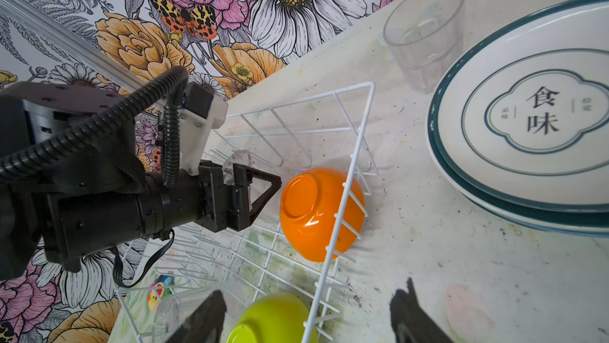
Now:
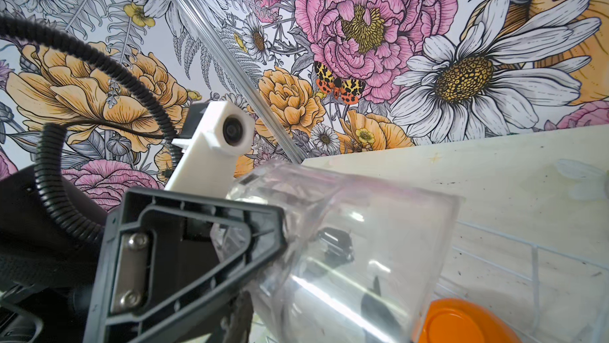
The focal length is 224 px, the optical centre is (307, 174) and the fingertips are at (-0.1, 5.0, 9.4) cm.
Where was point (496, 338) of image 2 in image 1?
[328, 180]
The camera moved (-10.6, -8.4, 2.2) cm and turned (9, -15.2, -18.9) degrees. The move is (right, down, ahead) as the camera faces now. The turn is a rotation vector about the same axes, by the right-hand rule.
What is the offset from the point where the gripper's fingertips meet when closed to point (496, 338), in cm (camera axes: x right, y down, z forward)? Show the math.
Same point in image 1: (328, 180)
Lens distortion: small
Without the rotation = (328, 180) rotated by (-9, 15.2, 18.9) degrees = (382, 234)
Shift in x = 382 - 496 = -114 px
Pixels from centre = 382 - 307 = 75 px
Depth = (focal length * move right - pixels from centre * move ahead) / shift = (224 * (-10.6) - 75 * 2.2) / (-114) = (-2374.4 - 165) / (-114) = -2539.4 / (-114) = 22.3 cm
Right of the camera ~ 19.0 cm
Down from the camera ~ 15.3 cm
Offset = (right, down, depth) - fingertips = (19.0, 15.3, 22.3) - (-0.1, 5.0, 9.4) = (19.1, 10.3, 12.9) cm
Between the fingers? no
